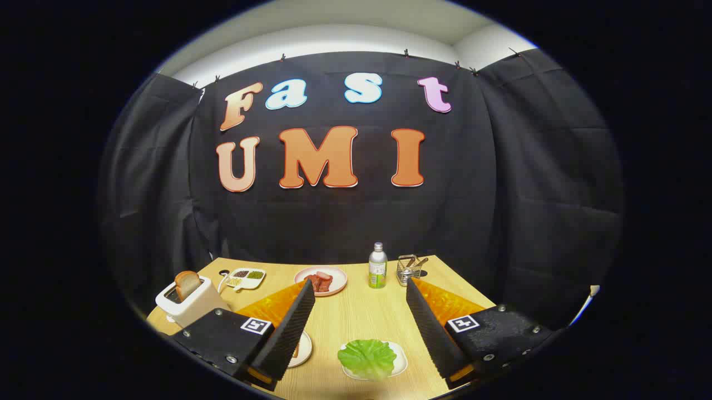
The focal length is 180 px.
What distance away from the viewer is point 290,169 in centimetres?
78.9

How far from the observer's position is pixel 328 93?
0.71 m

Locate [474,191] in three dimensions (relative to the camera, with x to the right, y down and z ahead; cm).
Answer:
(56.4, -8.8, 77.6)

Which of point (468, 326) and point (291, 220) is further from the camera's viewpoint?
point (291, 220)

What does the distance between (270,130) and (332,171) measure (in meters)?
0.41

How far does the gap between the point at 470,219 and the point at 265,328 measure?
951 mm

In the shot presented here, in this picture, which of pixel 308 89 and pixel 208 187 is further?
pixel 208 187

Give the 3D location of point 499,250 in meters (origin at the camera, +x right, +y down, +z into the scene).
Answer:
(0.732, 0.259, 0.731)

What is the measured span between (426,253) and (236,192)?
1.07 meters

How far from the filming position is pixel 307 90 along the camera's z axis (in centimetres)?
70.6

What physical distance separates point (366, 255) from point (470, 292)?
0.53 meters

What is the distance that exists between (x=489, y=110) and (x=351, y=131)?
0.78 meters

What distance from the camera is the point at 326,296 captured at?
546mm

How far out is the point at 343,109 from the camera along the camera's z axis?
0.73 metres

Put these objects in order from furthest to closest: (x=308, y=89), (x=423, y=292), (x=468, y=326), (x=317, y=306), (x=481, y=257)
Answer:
(x=481, y=257)
(x=308, y=89)
(x=317, y=306)
(x=423, y=292)
(x=468, y=326)

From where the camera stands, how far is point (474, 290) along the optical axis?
49.8 cm

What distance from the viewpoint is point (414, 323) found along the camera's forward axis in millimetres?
393

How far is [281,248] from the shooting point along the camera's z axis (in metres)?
0.87

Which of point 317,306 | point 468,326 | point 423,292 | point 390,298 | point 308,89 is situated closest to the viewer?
point 468,326

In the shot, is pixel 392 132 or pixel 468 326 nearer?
pixel 468 326

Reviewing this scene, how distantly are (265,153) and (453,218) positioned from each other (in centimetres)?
100.4

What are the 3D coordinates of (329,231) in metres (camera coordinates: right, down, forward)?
(-0.151, 0.131, 0.852)

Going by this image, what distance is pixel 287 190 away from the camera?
0.81 m
